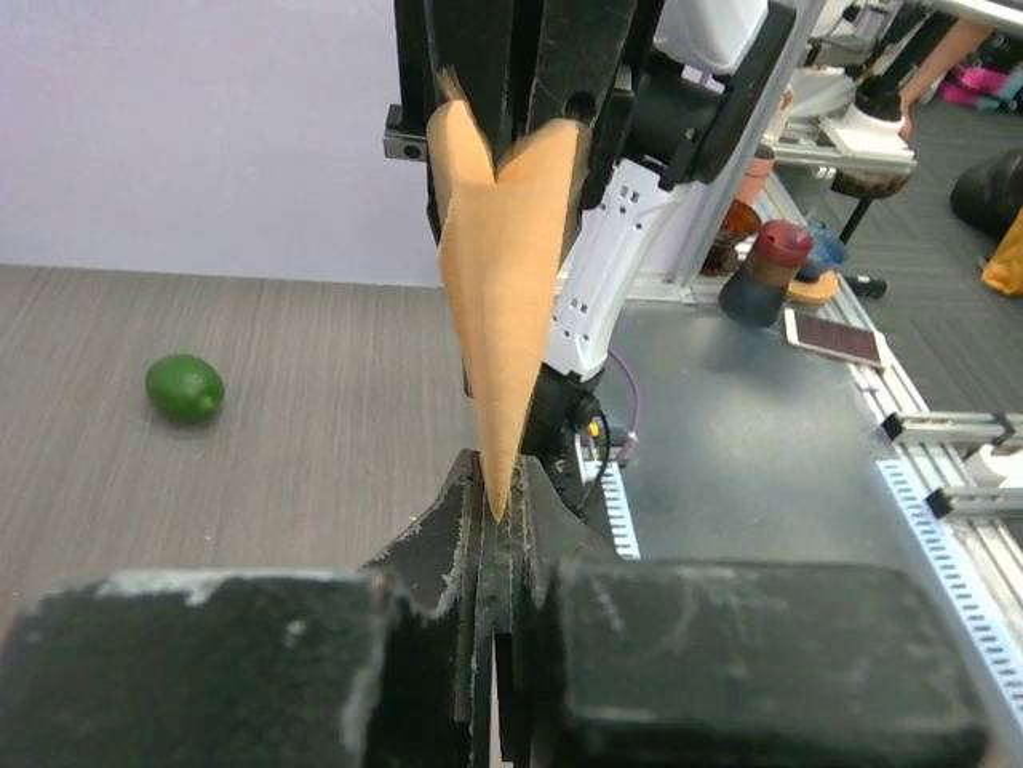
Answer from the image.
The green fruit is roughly 0.078 m across.
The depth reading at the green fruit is 0.630 m.
